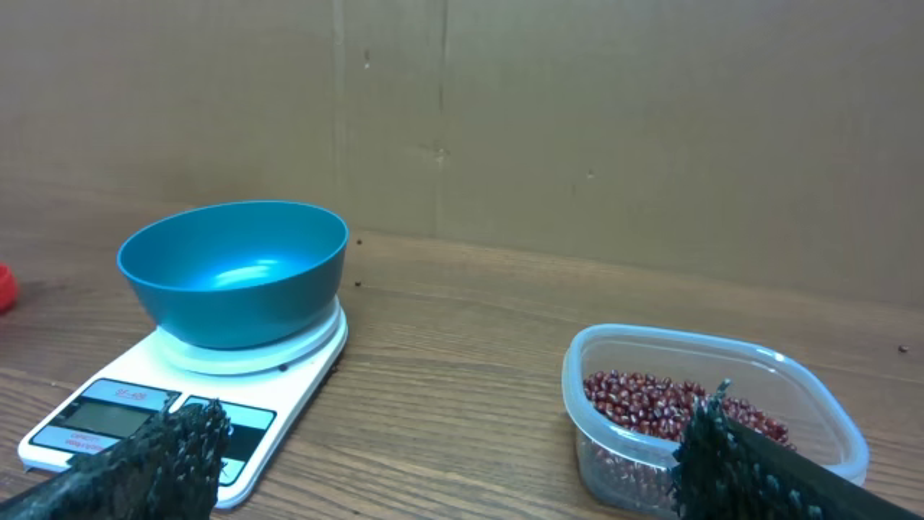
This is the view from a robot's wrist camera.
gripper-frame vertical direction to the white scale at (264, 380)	down
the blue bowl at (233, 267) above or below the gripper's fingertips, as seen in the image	above
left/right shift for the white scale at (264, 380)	left 0.14 m
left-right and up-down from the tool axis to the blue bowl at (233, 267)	left 0.21 m / down 0.12 m
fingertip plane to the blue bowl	0.32 m
